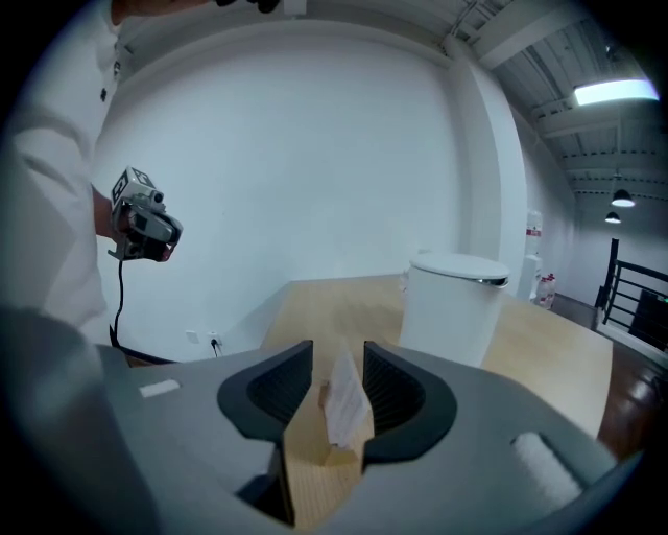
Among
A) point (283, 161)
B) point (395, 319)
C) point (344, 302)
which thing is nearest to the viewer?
point (395, 319)

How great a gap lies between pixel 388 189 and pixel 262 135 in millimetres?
719

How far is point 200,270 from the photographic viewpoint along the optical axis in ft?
2.48

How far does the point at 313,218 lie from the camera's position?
76.2cm

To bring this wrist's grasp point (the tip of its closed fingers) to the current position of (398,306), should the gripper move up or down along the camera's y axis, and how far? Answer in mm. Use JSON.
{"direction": "down", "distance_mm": 90}

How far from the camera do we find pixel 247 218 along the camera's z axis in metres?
0.73

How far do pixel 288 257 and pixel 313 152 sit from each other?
55.1 centimetres

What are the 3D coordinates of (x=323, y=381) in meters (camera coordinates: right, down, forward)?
(-0.024, 0.230, 0.269)

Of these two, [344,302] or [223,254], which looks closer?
[344,302]

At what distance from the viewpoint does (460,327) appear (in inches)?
5.19

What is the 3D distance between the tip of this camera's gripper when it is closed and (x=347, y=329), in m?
0.34

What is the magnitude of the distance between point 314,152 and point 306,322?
0.77 meters

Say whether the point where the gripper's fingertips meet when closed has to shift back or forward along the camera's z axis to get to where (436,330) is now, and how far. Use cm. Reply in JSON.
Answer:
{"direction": "forward", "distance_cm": 4.7}

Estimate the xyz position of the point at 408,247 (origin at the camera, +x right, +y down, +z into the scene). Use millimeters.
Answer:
(418, -104, 846)

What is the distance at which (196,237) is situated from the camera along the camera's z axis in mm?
711

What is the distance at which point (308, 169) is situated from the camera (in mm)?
703

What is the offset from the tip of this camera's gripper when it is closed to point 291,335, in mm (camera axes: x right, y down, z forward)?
(-113, 142, 299)

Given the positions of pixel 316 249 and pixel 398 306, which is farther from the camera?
pixel 316 249

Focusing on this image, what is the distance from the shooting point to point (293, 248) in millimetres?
785

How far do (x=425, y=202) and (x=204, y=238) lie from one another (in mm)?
1261

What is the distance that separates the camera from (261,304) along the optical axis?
2.750 ft

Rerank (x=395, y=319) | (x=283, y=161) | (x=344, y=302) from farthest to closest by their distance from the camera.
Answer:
(x=283, y=161) → (x=344, y=302) → (x=395, y=319)

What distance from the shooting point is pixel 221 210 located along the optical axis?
0.70m

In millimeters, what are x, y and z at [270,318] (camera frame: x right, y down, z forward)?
(-377, 310, 863)

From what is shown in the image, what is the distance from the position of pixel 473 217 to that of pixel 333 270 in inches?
39.31

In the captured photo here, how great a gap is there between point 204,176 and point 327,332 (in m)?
0.99
